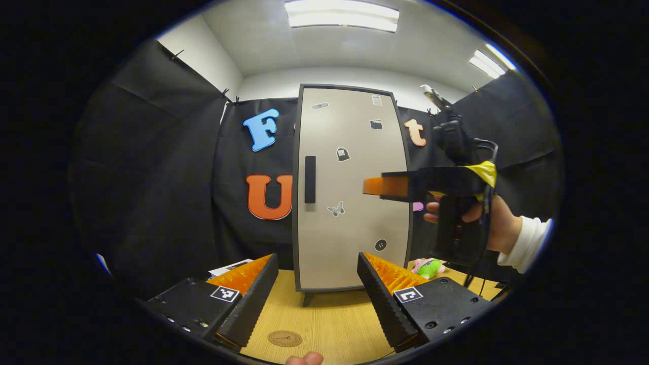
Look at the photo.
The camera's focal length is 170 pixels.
Q1. Find the depth of the cabinet at pixel (350,187). Report lengths in metres. Return JSON.
A1. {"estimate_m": 0.468}

Q2. I'd like the distance from the camera to the point at (243,137). Report lengths in metres. Return JSON.
A2. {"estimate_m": 0.952}

Q3. I'm trying to figure out if the point at (337,239) or the point at (382,279) is closer to the camera. Which? Return JSON.
A3. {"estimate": "point at (382,279)"}

Q4. What's the length of the vector from the cabinet at pixel (350,187) to the point at (300,81) in metres? Return JSON.
A4. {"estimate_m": 1.487}

Q5. Between the point at (347,110) and the point at (337,239), how far is it in metres? Return JSON.
A5. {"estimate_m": 0.479}

Q6. How much greater is the camera distance to the point at (300,81) than to the point at (210,122) in metres? Return JSON.
A6. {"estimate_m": 0.518}

Q7. In this picture, how far from the camera is the point at (347,110) in metres? Return JSON.
A7. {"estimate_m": 0.507}

Q8. Camera distance of the point at (249,193) in metres? Return JSON.
A8. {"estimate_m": 0.863}

